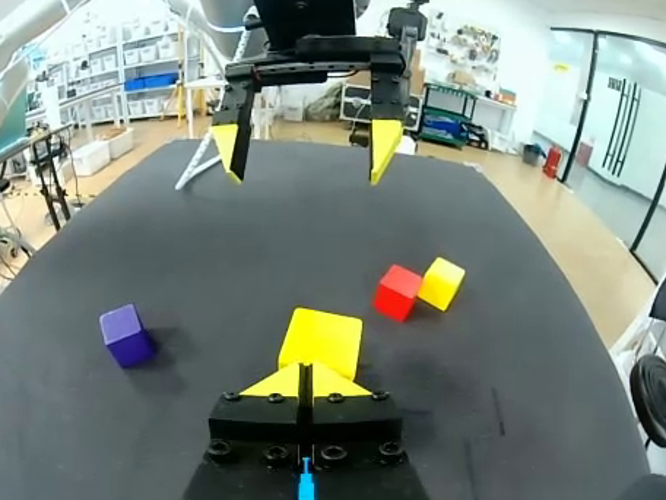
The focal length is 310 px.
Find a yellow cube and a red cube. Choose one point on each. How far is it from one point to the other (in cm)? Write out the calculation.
Yellow cube: at (443, 278), depth ≈ 25.1 cm
Red cube: at (397, 291), depth ≈ 23.8 cm
Difference across the image ≈ 4.6 cm
Depth difference = 25.1 - 23.8 = 1.3 cm
Straight-line distance = sqrt(difference across the image^2 + depth difference^2) = sqrt(4.6^2 + 1.3^2) = 4.8 cm
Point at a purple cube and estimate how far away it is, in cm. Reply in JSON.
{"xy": [127, 339], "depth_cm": 17.5}
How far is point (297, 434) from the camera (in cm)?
6.8
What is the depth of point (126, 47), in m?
3.096
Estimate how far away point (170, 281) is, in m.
0.262
